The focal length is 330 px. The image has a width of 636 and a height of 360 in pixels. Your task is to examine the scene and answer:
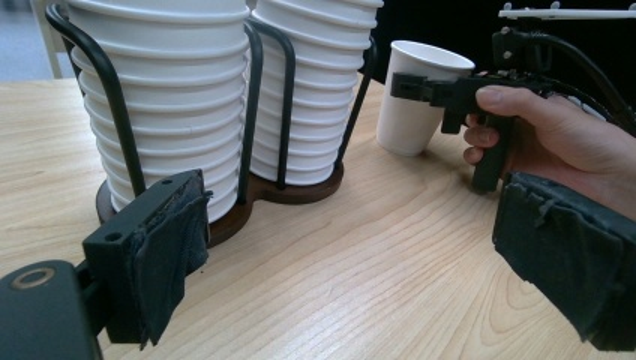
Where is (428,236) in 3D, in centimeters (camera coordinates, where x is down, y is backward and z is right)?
(4.6, -26.9, 9.1)

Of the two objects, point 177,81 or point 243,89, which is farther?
point 243,89

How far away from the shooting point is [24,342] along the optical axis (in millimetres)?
46

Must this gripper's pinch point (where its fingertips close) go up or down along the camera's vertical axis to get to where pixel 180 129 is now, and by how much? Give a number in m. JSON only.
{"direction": "up", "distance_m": 0.033}

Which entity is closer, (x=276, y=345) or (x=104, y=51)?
(x=104, y=51)

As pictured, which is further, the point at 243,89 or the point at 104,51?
the point at 243,89

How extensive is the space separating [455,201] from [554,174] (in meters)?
0.086

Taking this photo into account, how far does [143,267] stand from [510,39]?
0.305 meters

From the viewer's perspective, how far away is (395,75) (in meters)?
0.321

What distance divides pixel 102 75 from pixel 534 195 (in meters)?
0.161

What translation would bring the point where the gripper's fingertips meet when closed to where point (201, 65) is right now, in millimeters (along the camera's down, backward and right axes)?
(-62, -41, -65)

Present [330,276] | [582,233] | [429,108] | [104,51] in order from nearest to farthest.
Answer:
[582,233] → [104,51] → [330,276] → [429,108]

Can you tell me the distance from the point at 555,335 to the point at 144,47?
29.0cm

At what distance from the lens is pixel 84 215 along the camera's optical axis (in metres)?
0.222

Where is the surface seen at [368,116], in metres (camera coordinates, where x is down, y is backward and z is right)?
(-0.090, -0.456, 0.071)

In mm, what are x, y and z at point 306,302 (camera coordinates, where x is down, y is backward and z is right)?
(74, -198, -7)

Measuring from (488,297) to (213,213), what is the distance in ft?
0.651

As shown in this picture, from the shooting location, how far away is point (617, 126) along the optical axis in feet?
0.866

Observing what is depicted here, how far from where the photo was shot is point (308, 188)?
0.274 meters

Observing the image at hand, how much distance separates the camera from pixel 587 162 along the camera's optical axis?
25.7 cm

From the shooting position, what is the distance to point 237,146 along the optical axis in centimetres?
20.9

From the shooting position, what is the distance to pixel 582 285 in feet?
0.229

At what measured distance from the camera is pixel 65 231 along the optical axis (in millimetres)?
208

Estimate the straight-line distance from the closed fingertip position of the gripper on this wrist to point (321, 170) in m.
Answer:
0.163

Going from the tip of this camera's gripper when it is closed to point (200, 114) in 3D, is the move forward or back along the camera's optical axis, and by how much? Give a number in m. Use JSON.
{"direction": "forward", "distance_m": 0.054}

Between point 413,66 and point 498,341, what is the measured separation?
0.243 meters

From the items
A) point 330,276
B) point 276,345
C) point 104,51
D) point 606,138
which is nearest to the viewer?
point 104,51
